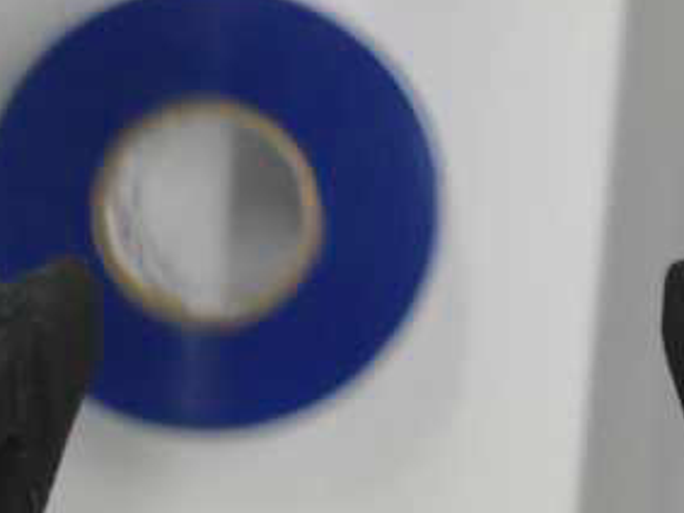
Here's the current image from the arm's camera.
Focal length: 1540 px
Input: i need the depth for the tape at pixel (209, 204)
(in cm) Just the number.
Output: 25.9
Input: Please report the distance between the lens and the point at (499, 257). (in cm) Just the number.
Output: 25.8
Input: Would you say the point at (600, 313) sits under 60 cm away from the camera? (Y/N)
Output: Y
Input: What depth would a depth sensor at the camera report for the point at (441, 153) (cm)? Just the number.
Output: 25.7
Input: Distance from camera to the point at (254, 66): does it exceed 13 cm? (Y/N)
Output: Y
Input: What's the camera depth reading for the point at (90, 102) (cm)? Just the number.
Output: 23.8
